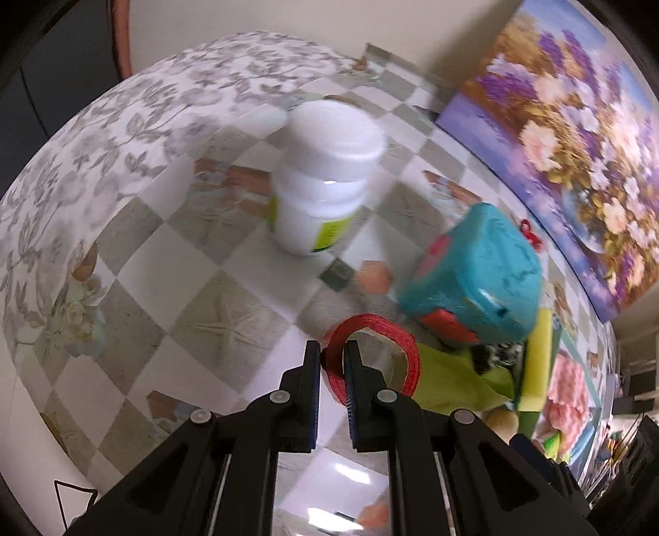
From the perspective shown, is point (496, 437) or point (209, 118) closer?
point (496, 437)

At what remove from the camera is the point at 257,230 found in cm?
18.9

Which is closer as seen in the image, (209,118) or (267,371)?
(267,371)

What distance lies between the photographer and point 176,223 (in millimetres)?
173

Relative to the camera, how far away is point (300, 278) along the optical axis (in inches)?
7.29

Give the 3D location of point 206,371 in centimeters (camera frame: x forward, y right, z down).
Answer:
(14.8, -8.1, 5.9)

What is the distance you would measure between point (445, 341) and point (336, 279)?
103 millimetres

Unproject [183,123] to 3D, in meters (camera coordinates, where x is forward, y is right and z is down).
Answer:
(0.208, -0.164, -0.180)

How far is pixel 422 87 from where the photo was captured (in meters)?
0.312

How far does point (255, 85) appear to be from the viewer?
9.96 inches

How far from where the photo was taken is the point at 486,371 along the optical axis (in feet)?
0.548

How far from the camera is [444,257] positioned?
14.3 centimetres

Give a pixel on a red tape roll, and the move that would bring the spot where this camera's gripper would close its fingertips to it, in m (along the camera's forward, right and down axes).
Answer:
(372, 356), offset (0.049, 0.033, 0.020)

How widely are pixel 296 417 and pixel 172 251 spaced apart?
158 millimetres

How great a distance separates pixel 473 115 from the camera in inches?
10.71

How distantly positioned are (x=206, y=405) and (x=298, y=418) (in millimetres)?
105

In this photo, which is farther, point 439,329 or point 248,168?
point 248,168

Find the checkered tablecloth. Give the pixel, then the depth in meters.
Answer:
(197, 313), 0.158 meters

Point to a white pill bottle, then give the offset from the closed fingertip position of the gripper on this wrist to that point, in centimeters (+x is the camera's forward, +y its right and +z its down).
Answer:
(325, 177), offset (-1.9, -0.1, -8.5)

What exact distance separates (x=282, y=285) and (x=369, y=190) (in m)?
0.127
